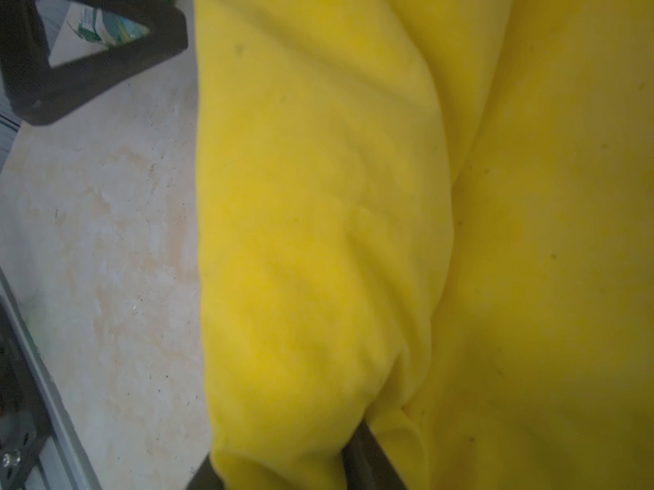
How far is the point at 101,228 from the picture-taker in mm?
223

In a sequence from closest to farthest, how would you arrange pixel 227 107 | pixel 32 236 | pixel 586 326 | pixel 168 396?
pixel 227 107 < pixel 586 326 < pixel 168 396 < pixel 32 236

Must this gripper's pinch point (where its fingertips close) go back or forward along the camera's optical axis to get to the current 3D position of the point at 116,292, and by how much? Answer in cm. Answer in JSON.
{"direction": "forward", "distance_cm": 10.9}

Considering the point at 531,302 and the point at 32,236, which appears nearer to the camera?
the point at 531,302

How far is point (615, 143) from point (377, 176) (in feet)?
0.30

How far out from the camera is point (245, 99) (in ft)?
0.21

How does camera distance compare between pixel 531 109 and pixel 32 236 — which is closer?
pixel 531 109

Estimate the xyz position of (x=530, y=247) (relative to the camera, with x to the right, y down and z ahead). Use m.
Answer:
(0.069, 0.001, 0.103)

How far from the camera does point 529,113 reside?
0.11 meters

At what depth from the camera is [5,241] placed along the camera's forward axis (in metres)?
0.29

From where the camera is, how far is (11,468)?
7.82 inches

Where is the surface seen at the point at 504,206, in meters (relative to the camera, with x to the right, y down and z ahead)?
(0.063, -0.013, 0.106)

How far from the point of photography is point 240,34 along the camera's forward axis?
0.07 metres

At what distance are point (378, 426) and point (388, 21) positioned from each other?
0.337 ft

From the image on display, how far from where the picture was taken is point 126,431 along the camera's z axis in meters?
0.17

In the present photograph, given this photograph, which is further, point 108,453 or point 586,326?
point 108,453

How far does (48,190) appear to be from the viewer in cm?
27.0

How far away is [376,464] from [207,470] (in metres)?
0.04

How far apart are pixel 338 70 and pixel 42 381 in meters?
0.33

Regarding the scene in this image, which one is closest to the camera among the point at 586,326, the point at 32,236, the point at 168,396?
the point at 586,326

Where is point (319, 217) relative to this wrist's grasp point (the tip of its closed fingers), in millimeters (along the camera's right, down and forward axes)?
(4, -60, -30)

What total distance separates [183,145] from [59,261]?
6.94 inches

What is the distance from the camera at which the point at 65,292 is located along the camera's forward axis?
0.742ft

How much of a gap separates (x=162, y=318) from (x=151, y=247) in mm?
52

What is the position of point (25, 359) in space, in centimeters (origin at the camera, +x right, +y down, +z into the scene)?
(-29.0, 10.3, 23.0)

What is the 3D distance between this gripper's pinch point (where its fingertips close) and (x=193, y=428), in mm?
111

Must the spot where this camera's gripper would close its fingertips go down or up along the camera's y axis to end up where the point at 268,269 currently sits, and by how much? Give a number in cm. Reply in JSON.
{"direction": "up", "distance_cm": 4.9}
